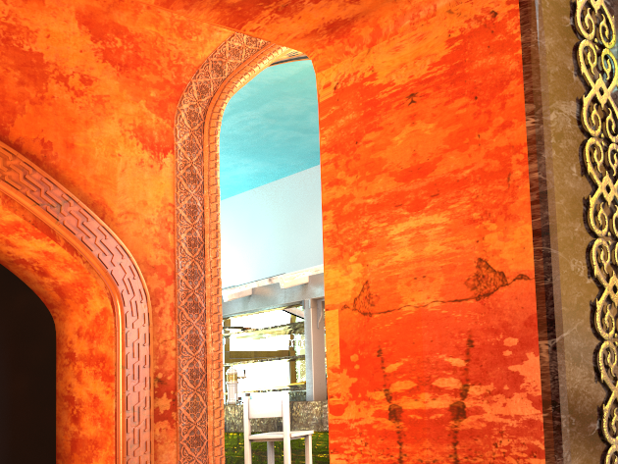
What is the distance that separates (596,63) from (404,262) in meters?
0.96

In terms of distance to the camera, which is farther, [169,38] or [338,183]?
[169,38]

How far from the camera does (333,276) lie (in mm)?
3346

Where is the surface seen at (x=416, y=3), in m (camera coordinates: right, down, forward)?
(0.38, -0.82, 3.05)

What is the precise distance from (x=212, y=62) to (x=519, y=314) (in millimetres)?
3732

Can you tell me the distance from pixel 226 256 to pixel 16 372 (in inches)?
314

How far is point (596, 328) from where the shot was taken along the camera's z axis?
103 inches

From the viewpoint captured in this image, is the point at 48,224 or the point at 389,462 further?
the point at 48,224

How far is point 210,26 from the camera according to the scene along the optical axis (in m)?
5.85

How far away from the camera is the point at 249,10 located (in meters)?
3.17

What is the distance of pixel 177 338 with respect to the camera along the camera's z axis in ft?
17.4

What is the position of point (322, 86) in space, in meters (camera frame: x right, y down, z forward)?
(0.05, -0.59, 3.51)

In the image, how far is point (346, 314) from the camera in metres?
3.25

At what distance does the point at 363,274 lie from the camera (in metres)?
3.20

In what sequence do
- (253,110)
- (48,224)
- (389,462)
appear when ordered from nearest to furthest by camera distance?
(389,462) < (48,224) < (253,110)

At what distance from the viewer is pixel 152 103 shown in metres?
5.48

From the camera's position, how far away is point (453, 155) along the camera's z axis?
2875 millimetres

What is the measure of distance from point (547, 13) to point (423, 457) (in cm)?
155

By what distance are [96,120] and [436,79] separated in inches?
111

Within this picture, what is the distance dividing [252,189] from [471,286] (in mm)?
10396

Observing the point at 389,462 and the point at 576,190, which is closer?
the point at 576,190

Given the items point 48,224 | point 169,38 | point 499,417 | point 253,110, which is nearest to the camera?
point 499,417

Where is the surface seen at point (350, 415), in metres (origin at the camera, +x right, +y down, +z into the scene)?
(0.17, 0.70, 3.18)
